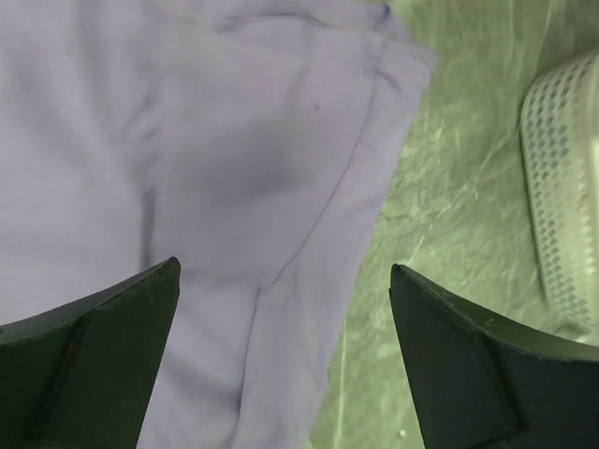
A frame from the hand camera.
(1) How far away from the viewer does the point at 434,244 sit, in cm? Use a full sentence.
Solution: Seen from the camera, the point at 434,244 lies at a depth of 37 centimetres.
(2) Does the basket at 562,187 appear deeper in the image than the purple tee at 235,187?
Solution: Yes.
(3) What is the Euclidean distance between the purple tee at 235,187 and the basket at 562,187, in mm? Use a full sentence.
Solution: The distance of the purple tee at 235,187 from the basket at 562,187 is about 340 millimetres.
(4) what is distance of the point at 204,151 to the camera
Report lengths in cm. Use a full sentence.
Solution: The point at 204,151 is at a depth of 26 centimetres.
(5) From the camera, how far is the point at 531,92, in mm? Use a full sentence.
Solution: The point at 531,92 is at a depth of 393 millimetres.
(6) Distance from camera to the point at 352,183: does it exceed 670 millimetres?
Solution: No.
